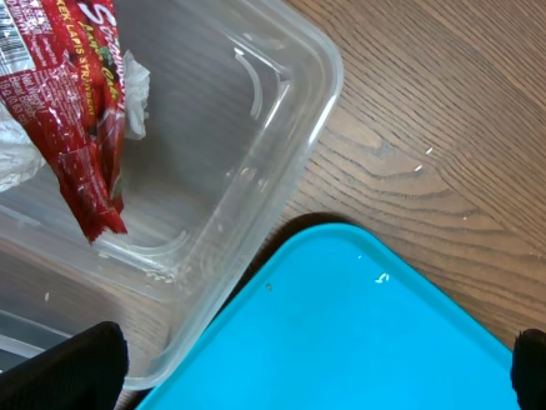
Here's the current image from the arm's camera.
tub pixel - (284, 114)
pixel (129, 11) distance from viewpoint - 0.250 m
